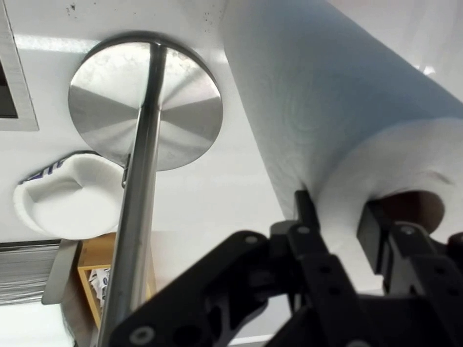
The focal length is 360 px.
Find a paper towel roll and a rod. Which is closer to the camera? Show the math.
Paper towel roll: pixel (369, 135), depth ≈ 13.0 cm
Rod: pixel (126, 285), depth ≈ 22.9 cm
Compare the depths: 13.0 < 22.9
Closer to the camera: paper towel roll
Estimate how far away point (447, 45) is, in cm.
44.8
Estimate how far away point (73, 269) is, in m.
0.502
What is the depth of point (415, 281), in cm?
9.5
